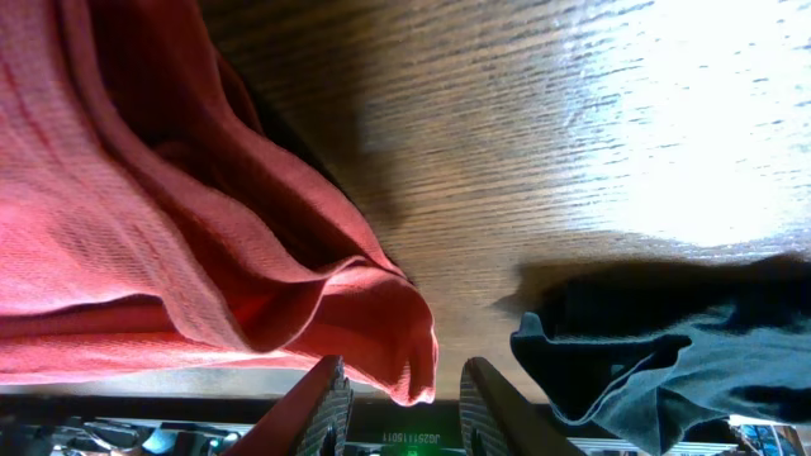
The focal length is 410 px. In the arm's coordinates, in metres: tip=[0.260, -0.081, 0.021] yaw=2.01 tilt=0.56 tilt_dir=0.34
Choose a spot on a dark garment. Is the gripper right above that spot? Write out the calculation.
Dark garment: at (651, 360)
Spot straight below the gripper: (409, 255)
Error right in the image ≈ 0.084 m
Error up in the image ≈ -0.044 m
Image right, in the arm's axes = (cos(yaw), sin(yaw)) = (cos(2.01), sin(2.01)) = (-0.425, 0.905)
Image up, in the arm's axes = (-sin(yaw), cos(yaw)) = (-0.905, -0.425)
Move = error right · image right + error up · image up = 0.084 · (-0.425, 0.905) + (-0.044) · (-0.905, -0.425) = (0.004, 0.095) m
Goal = tip + move = (0.260, -0.081) + (0.004, 0.095) = (0.264, 0.014) m
Distance to move = √(0.004² + 0.095²) = 0.095 m
Lined up (within 0.02 m)? 0.095 ≥ 0.02, so no
